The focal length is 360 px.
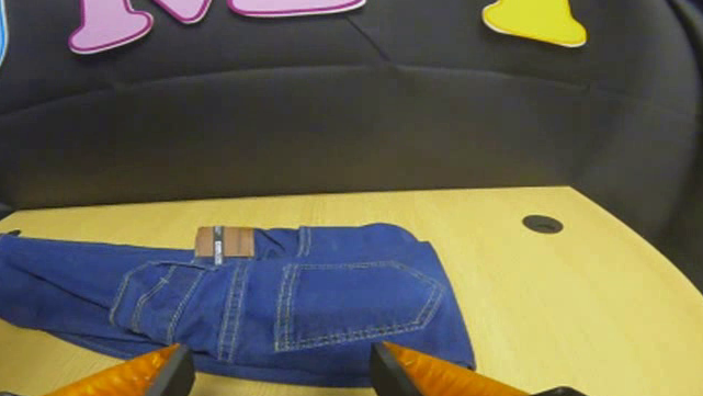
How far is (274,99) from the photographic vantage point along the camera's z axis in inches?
17.40

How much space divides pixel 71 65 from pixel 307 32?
34.1 centimetres

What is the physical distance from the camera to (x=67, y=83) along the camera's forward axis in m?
0.362

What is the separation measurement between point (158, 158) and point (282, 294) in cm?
34.1

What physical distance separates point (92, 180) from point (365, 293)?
0.502m

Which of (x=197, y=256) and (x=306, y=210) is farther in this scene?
(x=306, y=210)

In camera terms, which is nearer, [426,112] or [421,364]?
[421,364]

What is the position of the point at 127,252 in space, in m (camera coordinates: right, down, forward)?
(-0.247, 0.068, 0.326)

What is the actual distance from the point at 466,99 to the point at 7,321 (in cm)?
67.4

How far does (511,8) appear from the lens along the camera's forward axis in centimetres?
38.5

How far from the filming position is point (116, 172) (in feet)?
1.556

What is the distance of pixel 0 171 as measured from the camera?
1.362ft

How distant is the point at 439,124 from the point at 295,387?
1.378 ft

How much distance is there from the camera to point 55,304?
0.801 ft

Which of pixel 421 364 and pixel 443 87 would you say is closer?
pixel 421 364

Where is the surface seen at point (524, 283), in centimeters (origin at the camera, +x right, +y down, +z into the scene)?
(18.8, 9.6, 32.8)

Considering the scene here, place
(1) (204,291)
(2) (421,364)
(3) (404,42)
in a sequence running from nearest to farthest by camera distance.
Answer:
(2) (421,364)
(1) (204,291)
(3) (404,42)

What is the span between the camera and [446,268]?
363mm

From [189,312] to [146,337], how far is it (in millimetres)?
48

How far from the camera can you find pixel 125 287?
0.907 ft

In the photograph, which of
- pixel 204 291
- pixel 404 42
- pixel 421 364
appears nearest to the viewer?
pixel 421 364

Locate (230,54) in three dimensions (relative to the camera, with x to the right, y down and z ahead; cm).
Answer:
(-14.4, -21.3, 39.5)

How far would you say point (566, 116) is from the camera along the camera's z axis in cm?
48.2
